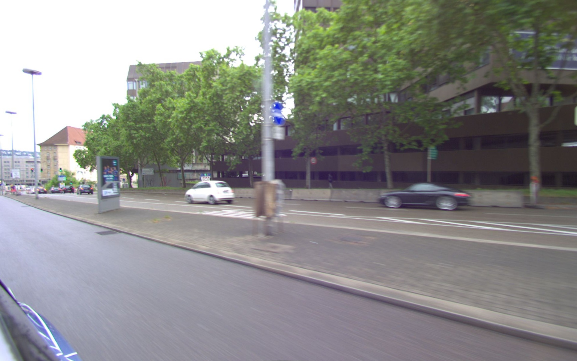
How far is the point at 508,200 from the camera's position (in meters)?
14.9

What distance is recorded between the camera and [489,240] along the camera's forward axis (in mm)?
6548

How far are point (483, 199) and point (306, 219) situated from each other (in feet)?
26.0

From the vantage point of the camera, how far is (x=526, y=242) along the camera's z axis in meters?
6.21

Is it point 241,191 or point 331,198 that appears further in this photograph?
point 331,198

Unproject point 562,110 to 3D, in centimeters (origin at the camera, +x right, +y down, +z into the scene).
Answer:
(1795, -432, 1934)

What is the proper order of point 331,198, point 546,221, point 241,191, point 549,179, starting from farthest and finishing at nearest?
point 549,179 → point 331,198 → point 241,191 → point 546,221

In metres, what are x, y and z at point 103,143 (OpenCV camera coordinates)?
(-30.92, -5.97, 51.26)

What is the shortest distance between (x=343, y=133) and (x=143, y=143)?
79.2 feet

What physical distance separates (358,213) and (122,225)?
356 inches

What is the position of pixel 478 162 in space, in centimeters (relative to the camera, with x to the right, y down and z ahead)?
(1468, -122, 2259)

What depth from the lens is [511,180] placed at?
2956 cm

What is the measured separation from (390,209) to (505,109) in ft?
46.6

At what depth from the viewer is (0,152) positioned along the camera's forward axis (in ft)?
217

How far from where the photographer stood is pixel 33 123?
27991 millimetres

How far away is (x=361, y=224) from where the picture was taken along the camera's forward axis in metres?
9.42

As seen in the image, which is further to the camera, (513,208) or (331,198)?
(331,198)

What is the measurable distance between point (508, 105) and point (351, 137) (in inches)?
505

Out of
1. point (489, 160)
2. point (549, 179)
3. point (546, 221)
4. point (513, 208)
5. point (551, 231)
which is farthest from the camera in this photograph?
point (549, 179)

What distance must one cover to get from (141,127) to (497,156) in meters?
37.3

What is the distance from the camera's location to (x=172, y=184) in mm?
58835

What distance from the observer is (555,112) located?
19.5 m

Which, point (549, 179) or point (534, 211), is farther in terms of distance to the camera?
point (549, 179)
